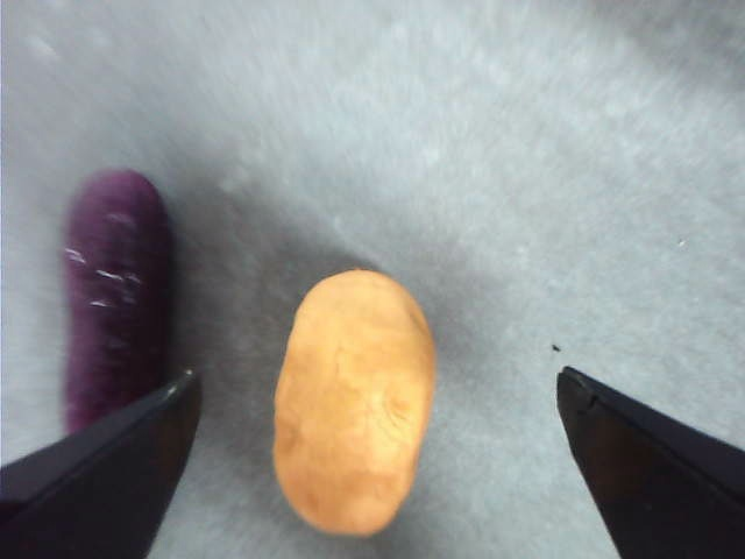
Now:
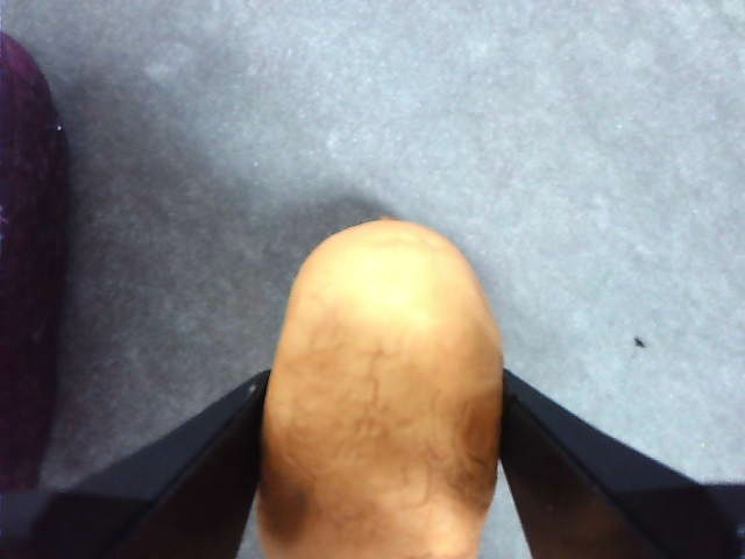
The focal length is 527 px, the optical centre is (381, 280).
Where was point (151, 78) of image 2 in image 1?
[223, 190]
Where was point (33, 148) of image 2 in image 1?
[153, 238]
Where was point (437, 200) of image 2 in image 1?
[407, 256]
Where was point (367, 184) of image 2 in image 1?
[360, 248]
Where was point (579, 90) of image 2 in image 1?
[503, 176]
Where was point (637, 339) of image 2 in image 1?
[554, 345]
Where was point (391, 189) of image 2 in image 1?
[377, 250]
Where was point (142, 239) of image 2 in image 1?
[217, 291]
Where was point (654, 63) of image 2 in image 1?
[556, 154]
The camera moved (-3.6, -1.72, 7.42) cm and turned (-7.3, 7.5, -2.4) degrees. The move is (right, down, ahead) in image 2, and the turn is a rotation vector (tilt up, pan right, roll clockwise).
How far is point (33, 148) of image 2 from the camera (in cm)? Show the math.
In image 1: (153, 238)
Lens distortion: small
With the camera's turn undone = (153, 238) rotated by (7.3, -7.5, 2.4) degrees = (63, 152)
Disparity in x = 63 - 33 = 30 px
Pixels from centre = 63 - 381 = -318 px
Depth = (focal length * move right - pixels from centre * move ahead) / disparity = (527 * (-3.6) - (-318) * 7.42) / 30 = (-1897.2 - (-2359.56)) / 30 = 462.36 / 30 = 15.4 cm
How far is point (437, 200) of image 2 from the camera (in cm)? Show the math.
In image 1: (407, 256)
Lens distortion: small
With the camera's turn undone = (407, 256) rotated by (7.3, -7.5, 2.4) degrees = (340, 187)
Disparity in x = 340 - 437 = -97 px
Pixels from centre = 340 - 381 = -41 px
Depth = (focal length * move right - pixels from centre * move ahead) / disparity = (527 * (-3.6) - (-41) * 7.42) / (-97) = (-1897.2 - (-304.22)) / (-97) = -1592.98 / (-97) = 16.4 cm
